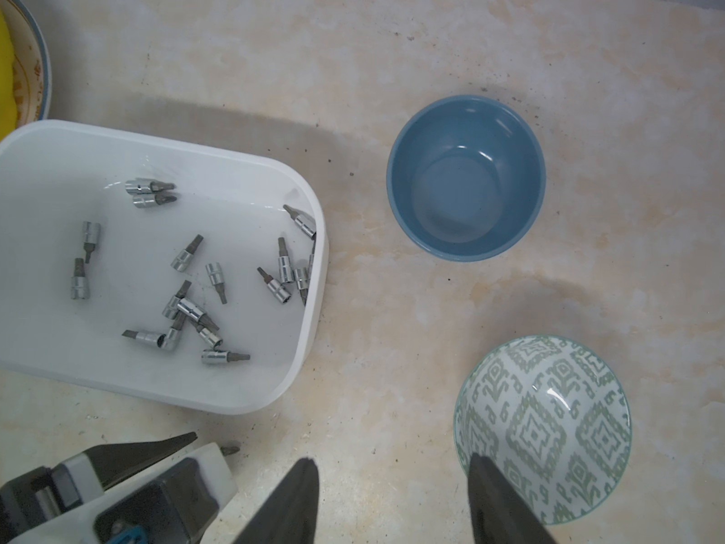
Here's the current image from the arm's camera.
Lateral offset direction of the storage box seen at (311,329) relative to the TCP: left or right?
left
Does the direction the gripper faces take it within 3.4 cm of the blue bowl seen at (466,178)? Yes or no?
no
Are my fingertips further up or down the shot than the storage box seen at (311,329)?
down
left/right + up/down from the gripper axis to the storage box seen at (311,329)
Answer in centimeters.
left 5.9 cm; down 3.2 cm
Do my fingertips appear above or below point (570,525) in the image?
above
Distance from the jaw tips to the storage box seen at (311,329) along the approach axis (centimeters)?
11.3 cm
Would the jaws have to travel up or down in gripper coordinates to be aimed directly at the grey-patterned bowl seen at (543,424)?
down
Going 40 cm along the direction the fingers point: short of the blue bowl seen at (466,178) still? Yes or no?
no
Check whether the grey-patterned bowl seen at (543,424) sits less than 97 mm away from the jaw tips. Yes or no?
no
